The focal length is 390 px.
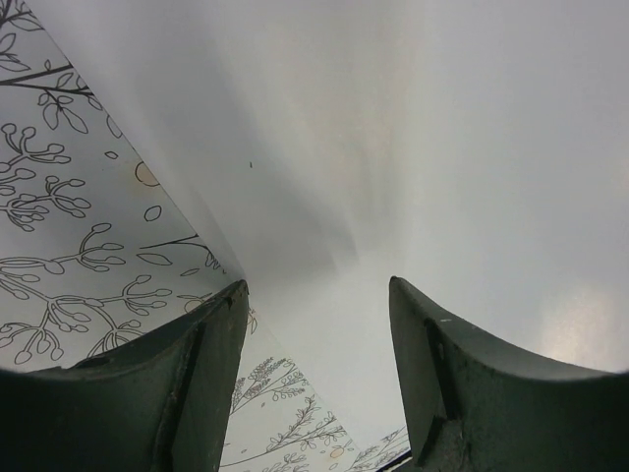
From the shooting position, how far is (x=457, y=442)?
0.249 ft

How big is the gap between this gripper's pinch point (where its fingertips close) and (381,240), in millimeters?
38

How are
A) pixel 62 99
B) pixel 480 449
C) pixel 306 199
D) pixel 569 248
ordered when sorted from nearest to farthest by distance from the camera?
pixel 480 449 < pixel 62 99 < pixel 306 199 < pixel 569 248

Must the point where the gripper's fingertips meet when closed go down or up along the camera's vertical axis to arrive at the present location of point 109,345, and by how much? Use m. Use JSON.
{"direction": "down", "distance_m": 0.020}

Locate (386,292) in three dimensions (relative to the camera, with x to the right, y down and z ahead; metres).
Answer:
(0.031, 0.026, 0.183)

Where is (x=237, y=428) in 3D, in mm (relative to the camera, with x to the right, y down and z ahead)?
(-41, 95, 190)

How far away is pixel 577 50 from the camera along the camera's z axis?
15.3 cm

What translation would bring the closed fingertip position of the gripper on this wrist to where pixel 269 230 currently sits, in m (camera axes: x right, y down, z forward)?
(-0.017, -0.022, -0.006)

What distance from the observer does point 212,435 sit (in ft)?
0.346

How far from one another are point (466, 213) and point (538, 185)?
0.041m

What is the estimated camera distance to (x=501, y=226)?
186mm

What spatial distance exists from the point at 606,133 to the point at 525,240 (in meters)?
0.062

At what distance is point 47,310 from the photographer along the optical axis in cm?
12.6

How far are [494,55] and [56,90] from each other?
144 mm

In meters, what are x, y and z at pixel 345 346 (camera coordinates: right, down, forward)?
(0.012, 0.054, 0.190)

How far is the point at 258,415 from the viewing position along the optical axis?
19.1 centimetres

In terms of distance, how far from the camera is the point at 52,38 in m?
0.094

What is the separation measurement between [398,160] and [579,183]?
10.8 centimetres

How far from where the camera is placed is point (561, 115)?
0.543 feet

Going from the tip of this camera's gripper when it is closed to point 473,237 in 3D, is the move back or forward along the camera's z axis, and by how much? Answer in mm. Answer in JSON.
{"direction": "forward", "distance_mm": 33}

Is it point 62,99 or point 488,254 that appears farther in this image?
point 488,254

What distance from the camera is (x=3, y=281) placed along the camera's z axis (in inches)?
4.59

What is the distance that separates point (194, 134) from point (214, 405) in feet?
0.262

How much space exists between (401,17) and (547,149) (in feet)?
0.314

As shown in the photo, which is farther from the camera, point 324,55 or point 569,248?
point 569,248

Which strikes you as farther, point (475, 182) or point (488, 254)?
point (488, 254)

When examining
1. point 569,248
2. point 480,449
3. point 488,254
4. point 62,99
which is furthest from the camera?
point 569,248
